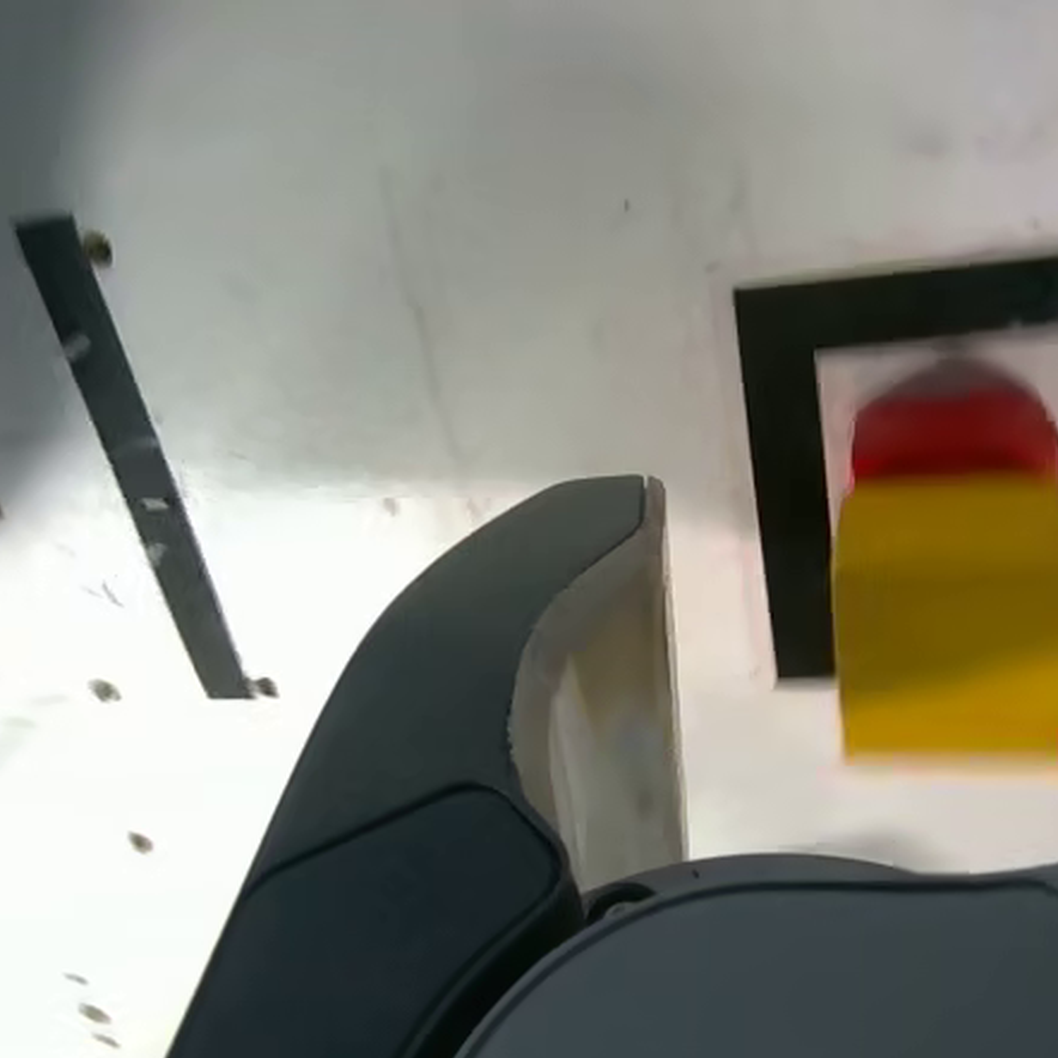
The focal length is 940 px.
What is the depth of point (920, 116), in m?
0.192
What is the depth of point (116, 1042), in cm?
40.7
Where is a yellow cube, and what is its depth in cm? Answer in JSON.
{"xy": [963, 613], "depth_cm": 15.2}
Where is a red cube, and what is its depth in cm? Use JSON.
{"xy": [956, 429], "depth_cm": 18.2}
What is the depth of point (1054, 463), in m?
0.178
